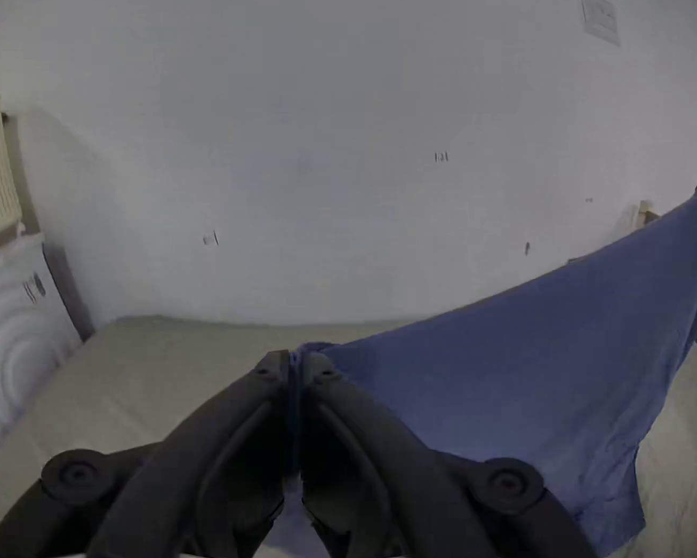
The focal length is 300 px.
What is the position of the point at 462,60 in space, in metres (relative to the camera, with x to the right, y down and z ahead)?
(0.316, -0.529, 0.602)

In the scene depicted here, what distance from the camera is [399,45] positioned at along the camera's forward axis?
1.885ft

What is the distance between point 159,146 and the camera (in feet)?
2.086

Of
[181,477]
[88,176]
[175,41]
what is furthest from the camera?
[88,176]

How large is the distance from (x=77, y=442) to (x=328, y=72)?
41.09 inches

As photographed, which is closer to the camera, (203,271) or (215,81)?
(215,81)

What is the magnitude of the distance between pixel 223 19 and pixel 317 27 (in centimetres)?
23.4

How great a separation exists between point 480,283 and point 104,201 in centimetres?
121.5

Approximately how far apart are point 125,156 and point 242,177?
367 millimetres

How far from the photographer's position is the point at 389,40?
566mm

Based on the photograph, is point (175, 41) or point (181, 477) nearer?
point (181, 477)

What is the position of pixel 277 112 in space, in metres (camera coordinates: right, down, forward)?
(-0.162, -0.396, 0.633)

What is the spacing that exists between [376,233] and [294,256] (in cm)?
23.4

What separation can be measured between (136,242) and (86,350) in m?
0.381

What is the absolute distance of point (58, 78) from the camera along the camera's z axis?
46.2 cm

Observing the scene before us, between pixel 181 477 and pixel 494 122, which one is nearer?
pixel 181 477

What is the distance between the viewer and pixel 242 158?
68.2 centimetres

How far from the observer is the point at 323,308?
92.0 centimetres

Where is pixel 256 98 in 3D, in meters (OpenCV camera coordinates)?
(-0.212, -0.429, 0.609)

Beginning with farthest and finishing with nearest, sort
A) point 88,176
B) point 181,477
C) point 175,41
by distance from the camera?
point 88,176 → point 175,41 → point 181,477

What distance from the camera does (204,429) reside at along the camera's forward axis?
0.066 metres

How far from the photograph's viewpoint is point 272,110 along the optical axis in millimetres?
629

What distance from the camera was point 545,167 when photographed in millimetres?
770
